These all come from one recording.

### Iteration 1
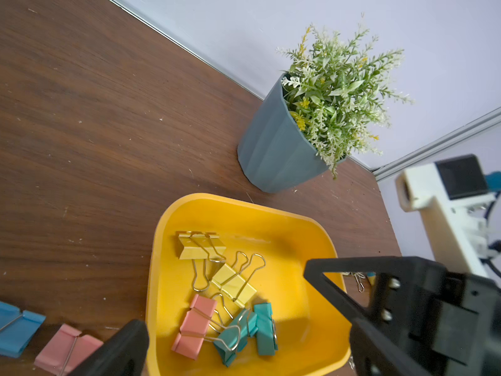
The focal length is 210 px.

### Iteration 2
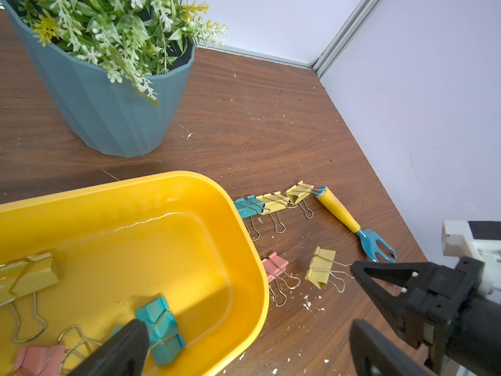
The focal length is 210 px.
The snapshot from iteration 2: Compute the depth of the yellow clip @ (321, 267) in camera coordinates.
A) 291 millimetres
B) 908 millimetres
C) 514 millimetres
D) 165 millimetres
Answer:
A
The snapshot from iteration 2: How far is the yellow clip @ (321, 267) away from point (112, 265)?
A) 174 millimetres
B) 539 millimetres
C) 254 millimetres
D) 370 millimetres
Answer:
C
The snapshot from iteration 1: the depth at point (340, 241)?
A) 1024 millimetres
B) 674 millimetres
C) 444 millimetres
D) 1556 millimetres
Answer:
C
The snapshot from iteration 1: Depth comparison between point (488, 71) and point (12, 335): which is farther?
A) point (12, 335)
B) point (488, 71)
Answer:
B
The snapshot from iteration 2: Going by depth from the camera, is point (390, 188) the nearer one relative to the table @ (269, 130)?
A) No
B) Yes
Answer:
A
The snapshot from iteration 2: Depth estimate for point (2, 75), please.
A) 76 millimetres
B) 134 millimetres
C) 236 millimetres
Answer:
C
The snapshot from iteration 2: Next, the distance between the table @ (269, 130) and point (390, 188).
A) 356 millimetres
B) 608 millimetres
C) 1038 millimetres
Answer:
A
